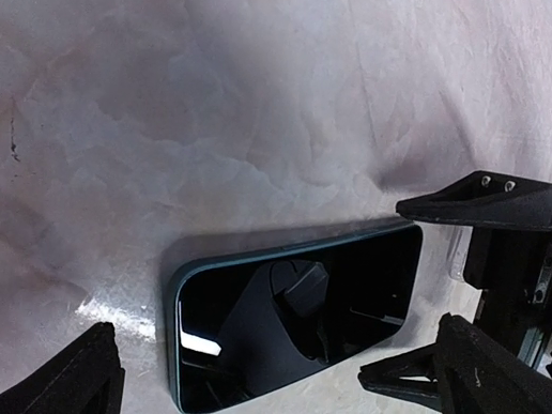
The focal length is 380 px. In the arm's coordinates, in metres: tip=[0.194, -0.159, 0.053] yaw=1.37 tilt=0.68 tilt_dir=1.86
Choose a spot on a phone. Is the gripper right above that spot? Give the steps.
Phone: at (261, 320)
Where the gripper would land: (212, 291)
Gap right in the picture ≈ 0.019 m
Gap up in the picture ≈ -0.020 m
Picture right, in the arm's axes = (cos(yaw), sin(yaw)) = (cos(1.37), sin(1.37)) = (0.199, 0.980)
Picture up, in the arm's axes = (-sin(yaw), cos(yaw)) = (-0.980, 0.199)
Move = gap right * picture right + gap up * picture up = 0.019 * (0.199, 0.980) + (-0.020) * (-0.980, 0.199) = (0.023, 0.015) m
Target = tip + move = (0.194, -0.159) + (0.023, 0.015) = (0.217, -0.144) m
Distance to move = sqrt(0.023^2 + 0.015^2) = 0.027 m
Lined up (within 0.02 m)? 0.027 >= 0.02, so no
